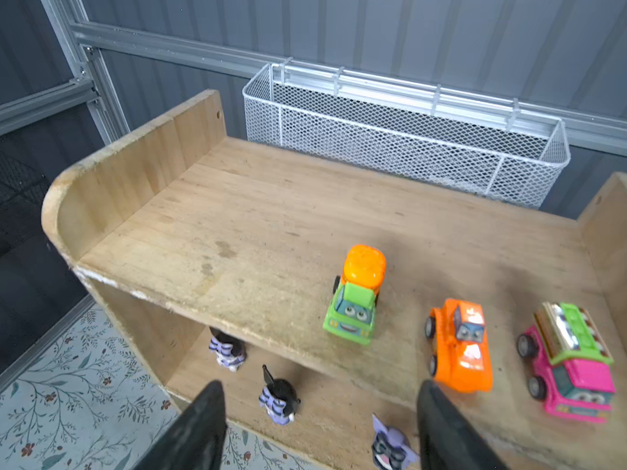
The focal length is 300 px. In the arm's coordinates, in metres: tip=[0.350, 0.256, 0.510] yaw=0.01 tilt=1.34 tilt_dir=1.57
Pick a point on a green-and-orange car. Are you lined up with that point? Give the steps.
Green-and-orange car: pixel (353, 295)
Where the gripper would land if lowered vertically: (312, 468)
Gap right in the image: about 0.022 m
Gap up in the image: about 0.069 m
Image right, in the arm's axes = (cos(yaw), sin(yaw)) = (cos(0.01), sin(0.01)) = (1.000, 0.010)
Image up, in the arm's axes = (-sin(yaw), cos(yaw)) = (-0.010, 1.000)
Move = gap right * image right + gap up * image up = 0.022 * (1.000, 0.010) + 0.069 * (-0.010, 1.000) = (0.021, 0.069) m
Goal = tip + move = (0.350, 0.256) + (0.021, 0.069) = (0.371, 0.325) m
Distance to move = sqrt(0.021^2 + 0.069^2) = 0.072 m
Lined up (within 0.02 m)? 0.072 >= 0.02, so no
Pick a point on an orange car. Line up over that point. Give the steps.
Orange car: pixel (461, 346)
Where the gripper would land if lowered vertically: (312, 468)
Gap right in the image: about 0.079 m
Gap up in the image: about 0.043 m
Image right, in the arm's axes = (cos(yaw), sin(yaw)) = (cos(0.01), sin(0.01)) = (1.000, 0.010)
Image up, in the arm's axes = (-sin(yaw), cos(yaw)) = (-0.010, 1.000)
Move = gap right * image right + gap up * image up = 0.079 * (1.000, 0.010) + 0.043 * (-0.010, 1.000) = (0.079, 0.044) m
Goal = tip + move = (0.350, 0.256) + (0.079, 0.044) = (0.429, 0.300) m
Distance to move = sqrt(0.079^2 + 0.044^2) = 0.090 m
Lined up already (within 0.02 m)? 0.090 >= 0.02, so no
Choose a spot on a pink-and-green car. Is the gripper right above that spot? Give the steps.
Pink-and-green car: pixel (568, 364)
Where the gripper would land if lowered vertically: (312, 468)
Gap right in the image: about 0.130 m
Gap up in the image: about 0.034 m
Image right, in the arm's axes = (cos(yaw), sin(yaw)) = (cos(0.01), sin(0.01)) = (1.000, 0.010)
Image up, in the arm's axes = (-sin(yaw), cos(yaw)) = (-0.010, 1.000)
Move = gap right * image right + gap up * image up = 0.130 * (1.000, 0.010) + 0.034 * (-0.010, 1.000) = (0.130, 0.035) m
Goal = tip + move = (0.350, 0.256) + (0.130, 0.035) = (0.480, 0.291) m
Distance to move = sqrt(0.130^2 + 0.035^2) = 0.135 m
Lined up (within 0.02 m)? 0.135 >= 0.02, so no
